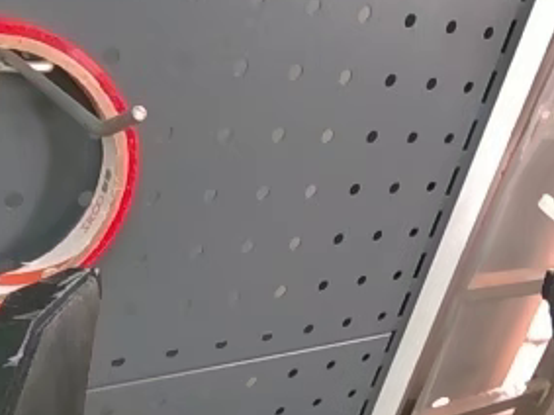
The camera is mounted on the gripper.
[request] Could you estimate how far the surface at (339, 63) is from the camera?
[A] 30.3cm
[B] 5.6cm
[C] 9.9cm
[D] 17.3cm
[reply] [A] 30.3cm
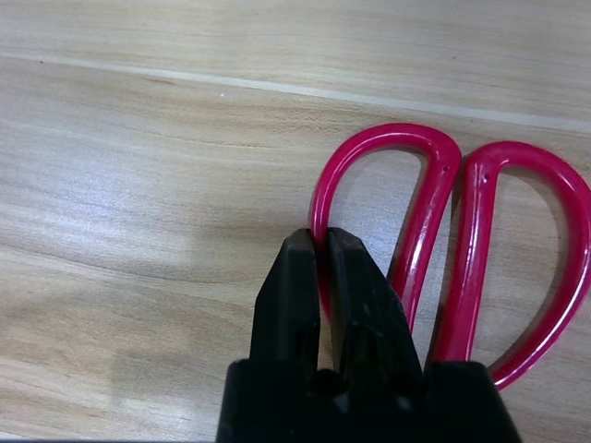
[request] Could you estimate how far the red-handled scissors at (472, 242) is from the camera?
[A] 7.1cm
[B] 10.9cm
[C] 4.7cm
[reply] [B] 10.9cm
